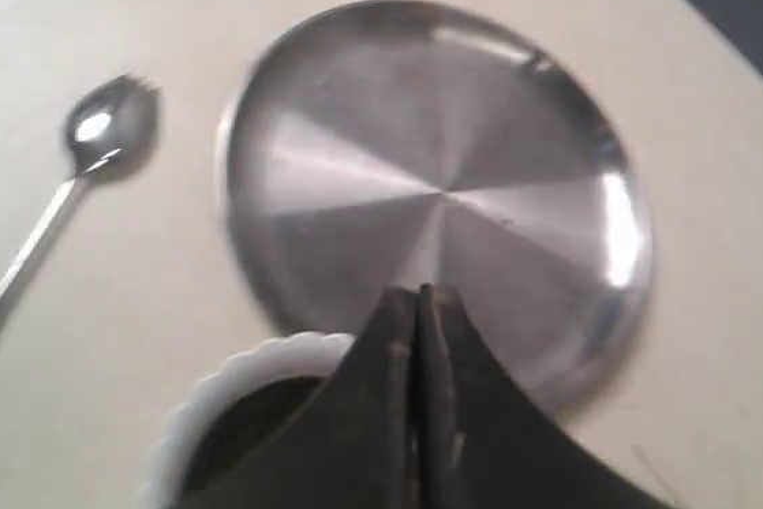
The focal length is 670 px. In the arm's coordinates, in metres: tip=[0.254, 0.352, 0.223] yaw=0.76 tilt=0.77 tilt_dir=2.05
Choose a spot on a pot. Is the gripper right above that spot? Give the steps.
Pot: at (247, 382)
Spot straight below the gripper: (297, 384)
Error right in the picture ≈ -0.020 m
Error up in the picture ≈ -0.001 m
Picture right, in the arm's axes = (cos(yaw), sin(yaw)) = (cos(0.76), sin(0.76)) = (0.725, 0.689)
Picture up, in the arm's axes = (-sin(yaw), cos(yaw)) = (-0.689, 0.725)
Move = error right × picture right + error up × picture up = -0.020 × (0.725, 0.689) + (-0.001) × (-0.689, 0.725) = (-0.014, -0.015) m
Goal = tip + move = (0.254, 0.352) + (-0.014, -0.015) = (0.240, 0.337) m
Distance to move = √((-0.014)² + (-0.015)²) = 0.021 m
Lined up (within 0.02 m)? 0.021 ≥ 0.02, so no
